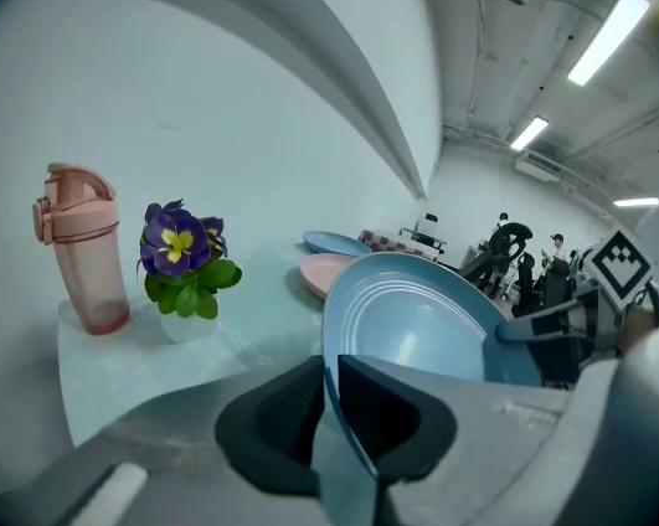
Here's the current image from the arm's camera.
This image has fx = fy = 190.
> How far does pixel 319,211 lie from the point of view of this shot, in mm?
~887 millimeters
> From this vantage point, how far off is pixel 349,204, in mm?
~1125 millimeters
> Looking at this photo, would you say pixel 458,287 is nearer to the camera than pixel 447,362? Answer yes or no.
no
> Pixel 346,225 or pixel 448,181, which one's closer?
pixel 346,225
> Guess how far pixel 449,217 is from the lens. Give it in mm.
~4105 millimeters
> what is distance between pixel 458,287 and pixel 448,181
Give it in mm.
~5037 millimeters
